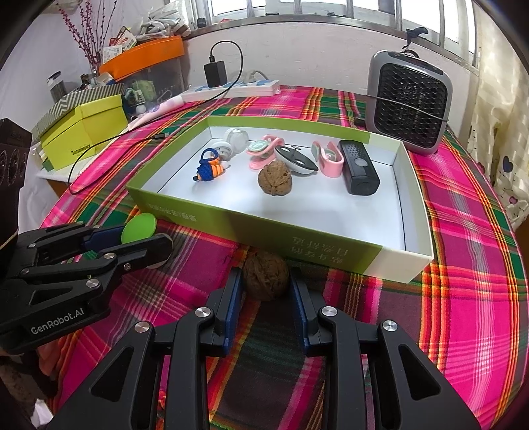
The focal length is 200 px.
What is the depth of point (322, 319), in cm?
7.4
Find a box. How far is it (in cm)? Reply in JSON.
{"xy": [250, 228], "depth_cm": 12.5}
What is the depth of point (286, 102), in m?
0.346
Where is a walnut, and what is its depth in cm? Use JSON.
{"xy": [275, 179], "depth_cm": 15.7}
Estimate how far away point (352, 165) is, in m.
0.163
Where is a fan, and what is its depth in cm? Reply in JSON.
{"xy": [410, 102], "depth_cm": 16.6}
